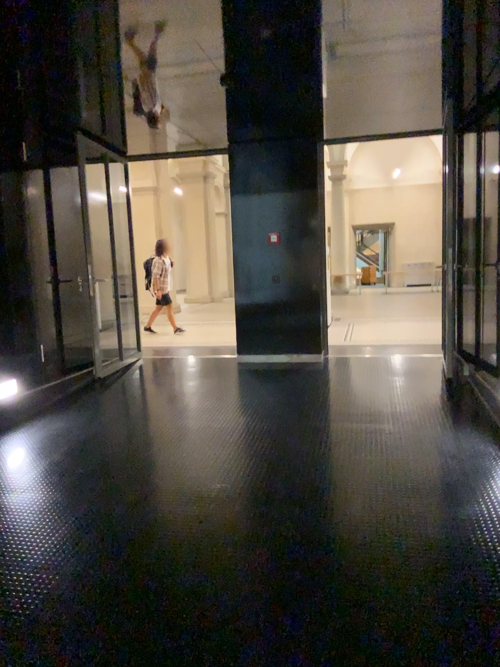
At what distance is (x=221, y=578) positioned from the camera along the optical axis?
2479 mm

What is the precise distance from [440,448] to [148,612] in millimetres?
2270

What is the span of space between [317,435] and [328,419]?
0.34m

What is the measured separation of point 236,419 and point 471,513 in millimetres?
2091

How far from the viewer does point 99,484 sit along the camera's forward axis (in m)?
3.49

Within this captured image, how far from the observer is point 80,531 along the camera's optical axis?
9.62 ft

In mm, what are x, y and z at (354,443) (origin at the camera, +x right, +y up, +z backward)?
(732, -790, -3932)

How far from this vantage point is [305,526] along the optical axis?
2875mm

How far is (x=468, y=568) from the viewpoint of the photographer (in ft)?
8.07

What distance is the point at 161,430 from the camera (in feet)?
14.5

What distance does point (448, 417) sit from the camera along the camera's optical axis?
431 centimetres

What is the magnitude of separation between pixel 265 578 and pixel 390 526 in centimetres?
75

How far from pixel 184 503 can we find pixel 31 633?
113 centimetres

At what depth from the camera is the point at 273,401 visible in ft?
16.2

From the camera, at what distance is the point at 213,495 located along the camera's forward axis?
3.27m

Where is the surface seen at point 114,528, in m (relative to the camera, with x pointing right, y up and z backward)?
(-0.73, -1.05, -2.95)

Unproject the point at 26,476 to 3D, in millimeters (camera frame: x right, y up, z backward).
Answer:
(-1489, -961, -3666)
